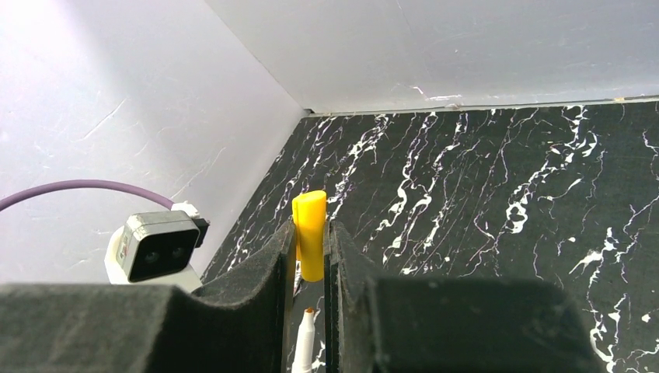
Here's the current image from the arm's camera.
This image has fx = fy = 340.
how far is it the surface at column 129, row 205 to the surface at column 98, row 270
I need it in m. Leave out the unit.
0.132
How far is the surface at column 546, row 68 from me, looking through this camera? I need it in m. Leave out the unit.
0.452
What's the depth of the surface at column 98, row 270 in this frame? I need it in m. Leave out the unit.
0.631
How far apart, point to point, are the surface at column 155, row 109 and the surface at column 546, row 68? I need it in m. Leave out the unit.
0.672
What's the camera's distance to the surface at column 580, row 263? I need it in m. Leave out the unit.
0.342
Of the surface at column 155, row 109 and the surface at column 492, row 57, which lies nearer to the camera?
surface at column 492, row 57
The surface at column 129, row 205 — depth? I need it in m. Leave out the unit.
0.653
